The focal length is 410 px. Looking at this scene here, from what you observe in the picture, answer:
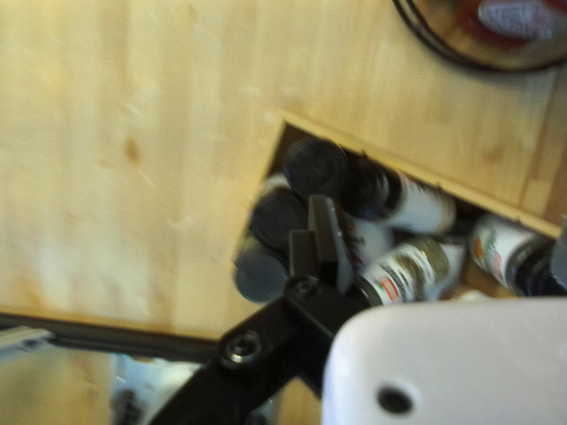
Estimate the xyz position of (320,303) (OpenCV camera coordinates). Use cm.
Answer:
(1.0, 2.4, 10.9)

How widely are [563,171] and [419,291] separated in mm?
207

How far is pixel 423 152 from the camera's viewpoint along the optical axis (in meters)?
0.41

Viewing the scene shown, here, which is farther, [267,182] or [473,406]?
[267,182]

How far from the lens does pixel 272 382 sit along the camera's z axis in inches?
4.30

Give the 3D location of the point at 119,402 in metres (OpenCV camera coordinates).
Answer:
(-0.184, 0.213, 0.463)

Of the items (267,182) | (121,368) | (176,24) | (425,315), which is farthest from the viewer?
(121,368)

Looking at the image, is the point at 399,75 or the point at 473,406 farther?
the point at 399,75

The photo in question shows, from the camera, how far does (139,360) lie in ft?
1.52

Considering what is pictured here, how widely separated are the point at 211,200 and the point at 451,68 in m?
0.26

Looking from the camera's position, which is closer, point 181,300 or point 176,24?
point 176,24

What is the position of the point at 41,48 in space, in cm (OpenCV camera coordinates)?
(-22.2, -15.1, 37.5)

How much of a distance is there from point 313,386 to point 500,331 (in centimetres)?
5.4

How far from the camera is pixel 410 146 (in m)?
0.41

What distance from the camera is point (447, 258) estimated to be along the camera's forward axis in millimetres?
374

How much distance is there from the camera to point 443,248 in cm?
37.4

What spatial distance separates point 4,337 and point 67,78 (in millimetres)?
267

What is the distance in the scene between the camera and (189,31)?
0.37 m

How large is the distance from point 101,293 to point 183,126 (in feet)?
0.67

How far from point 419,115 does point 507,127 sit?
0.09m

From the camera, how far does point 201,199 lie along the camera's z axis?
0.42m

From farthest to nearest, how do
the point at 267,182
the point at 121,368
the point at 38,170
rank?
the point at 121,368, the point at 38,170, the point at 267,182

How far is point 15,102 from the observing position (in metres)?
0.39
